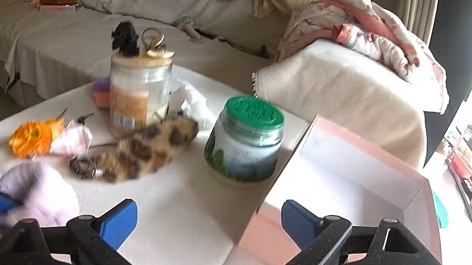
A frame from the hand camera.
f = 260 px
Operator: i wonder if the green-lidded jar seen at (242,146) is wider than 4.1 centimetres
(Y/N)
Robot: Y.
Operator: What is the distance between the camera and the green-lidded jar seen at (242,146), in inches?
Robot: 10.4 inches.
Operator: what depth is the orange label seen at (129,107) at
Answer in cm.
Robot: 29.5 centimetres.
